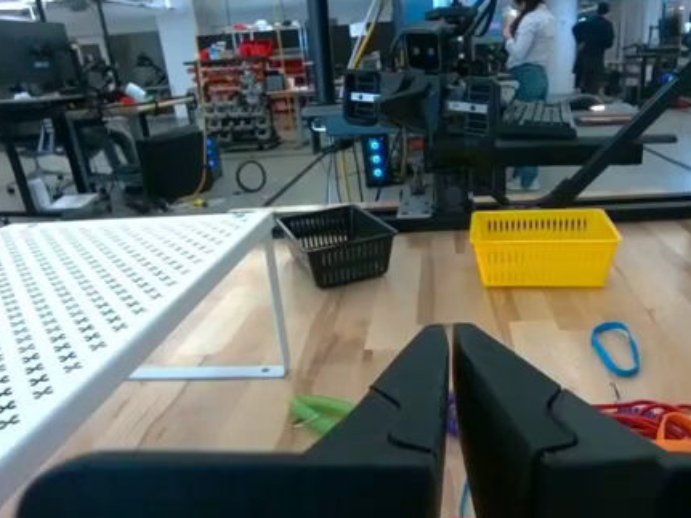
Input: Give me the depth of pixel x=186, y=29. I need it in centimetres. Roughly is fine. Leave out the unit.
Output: 409
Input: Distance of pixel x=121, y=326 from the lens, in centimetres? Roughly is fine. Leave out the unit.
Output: 25
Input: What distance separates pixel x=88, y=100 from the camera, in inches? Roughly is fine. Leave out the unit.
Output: 166
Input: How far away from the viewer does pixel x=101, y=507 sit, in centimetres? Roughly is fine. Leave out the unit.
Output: 4
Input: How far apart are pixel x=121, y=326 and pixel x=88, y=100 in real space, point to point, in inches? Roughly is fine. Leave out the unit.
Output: 180
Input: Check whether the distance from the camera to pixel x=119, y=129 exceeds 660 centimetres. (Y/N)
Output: N
